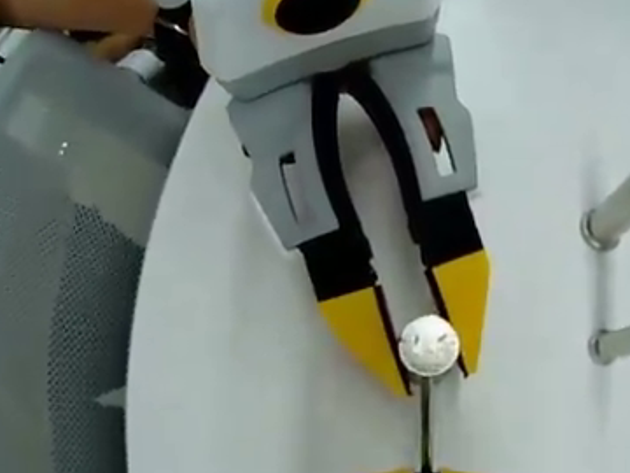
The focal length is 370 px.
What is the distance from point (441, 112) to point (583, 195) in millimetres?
121

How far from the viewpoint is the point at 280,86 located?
125mm

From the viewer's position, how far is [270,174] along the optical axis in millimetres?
133

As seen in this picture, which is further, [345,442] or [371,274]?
[345,442]

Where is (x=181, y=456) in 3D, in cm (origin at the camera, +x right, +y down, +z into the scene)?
(-8.7, 11.9, 17.9)

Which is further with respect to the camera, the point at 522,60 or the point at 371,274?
the point at 522,60

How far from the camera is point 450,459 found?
141mm

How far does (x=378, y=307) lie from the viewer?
0.422ft

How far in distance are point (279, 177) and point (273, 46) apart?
0.049 m

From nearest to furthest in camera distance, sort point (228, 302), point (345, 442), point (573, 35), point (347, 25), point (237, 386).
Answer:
point (347, 25), point (345, 442), point (237, 386), point (228, 302), point (573, 35)

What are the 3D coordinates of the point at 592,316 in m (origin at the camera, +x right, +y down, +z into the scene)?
(0.139, 0.036, 0.146)

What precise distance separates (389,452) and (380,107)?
151 mm

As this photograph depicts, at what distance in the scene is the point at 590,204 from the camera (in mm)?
169

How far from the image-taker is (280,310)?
0.635 feet

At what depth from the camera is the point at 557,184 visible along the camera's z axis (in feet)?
0.586

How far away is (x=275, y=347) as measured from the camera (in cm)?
18.7

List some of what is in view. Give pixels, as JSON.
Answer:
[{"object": "cotter pin", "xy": [429, 435]}]
